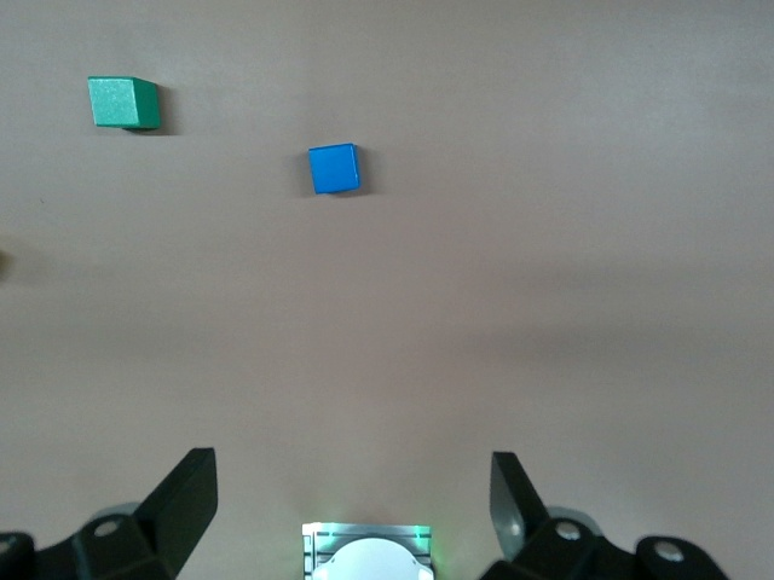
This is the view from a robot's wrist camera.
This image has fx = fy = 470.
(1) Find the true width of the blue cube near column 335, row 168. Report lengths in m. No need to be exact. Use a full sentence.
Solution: To fit around the blue cube near column 335, row 168, the fingers should spread 0.05 m.
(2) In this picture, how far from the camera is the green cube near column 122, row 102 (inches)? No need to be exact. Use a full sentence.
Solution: The green cube near column 122, row 102 appears at a camera distance of 19 in.
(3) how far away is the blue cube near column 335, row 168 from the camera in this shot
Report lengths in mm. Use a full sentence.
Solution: Seen from the camera, the blue cube near column 335, row 168 lies at a depth of 517 mm.
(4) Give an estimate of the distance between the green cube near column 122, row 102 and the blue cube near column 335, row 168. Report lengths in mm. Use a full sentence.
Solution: The 3D distance between the green cube near column 122, row 102 and the blue cube near column 335, row 168 comes to 234 mm.
